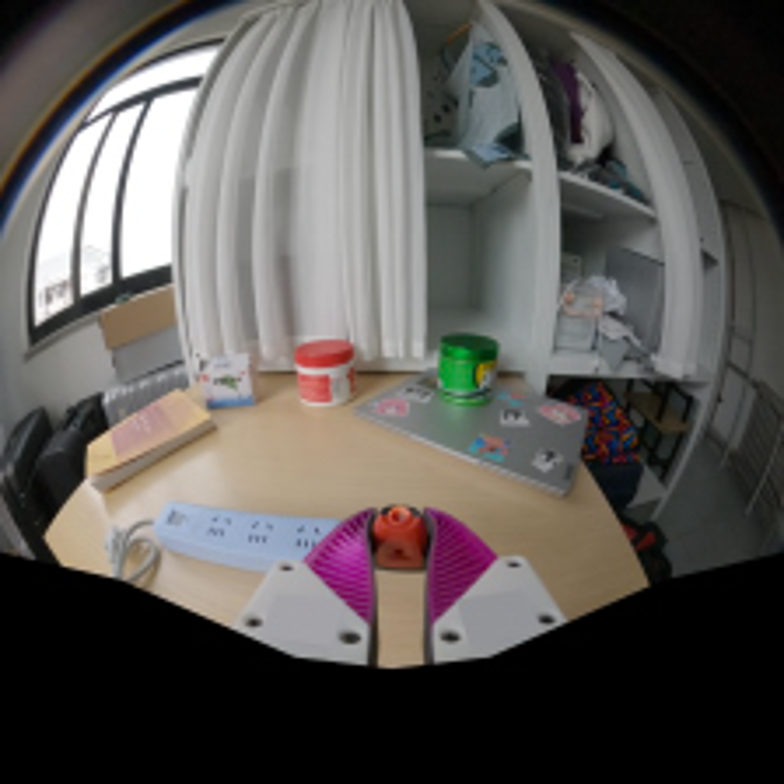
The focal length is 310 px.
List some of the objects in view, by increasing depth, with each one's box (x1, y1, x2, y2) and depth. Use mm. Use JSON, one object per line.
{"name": "white power strip", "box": [154, 504, 340, 570], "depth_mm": 203}
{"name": "gray laptop", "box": [354, 371, 588, 497], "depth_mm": 364}
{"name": "green container", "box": [438, 332, 497, 406], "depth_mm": 424}
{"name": "white jar red lid", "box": [294, 340, 354, 368], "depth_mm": 464}
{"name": "cardboard box", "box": [196, 354, 259, 410], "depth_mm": 469}
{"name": "clear plastic box", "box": [553, 284, 602, 354], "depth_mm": 547}
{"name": "colorful bag", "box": [567, 382, 640, 466], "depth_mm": 638}
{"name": "small white box", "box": [560, 252, 581, 284], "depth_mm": 866}

